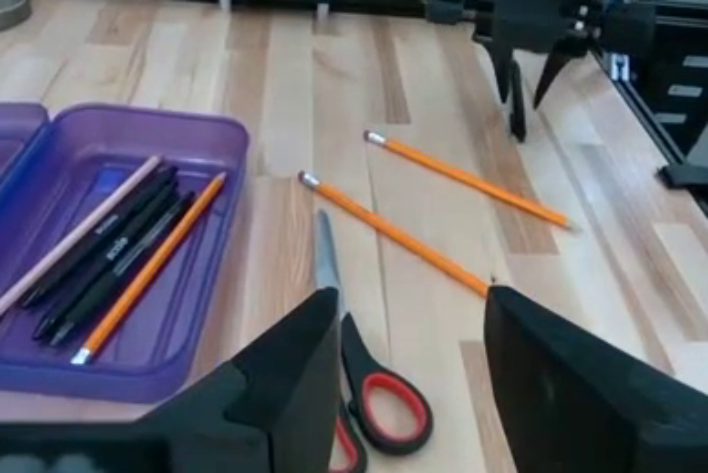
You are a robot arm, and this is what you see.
tool-frame move to the scissors seen at 371,399: Left: 7 mm, then down: 151 mm, then forward: 172 mm
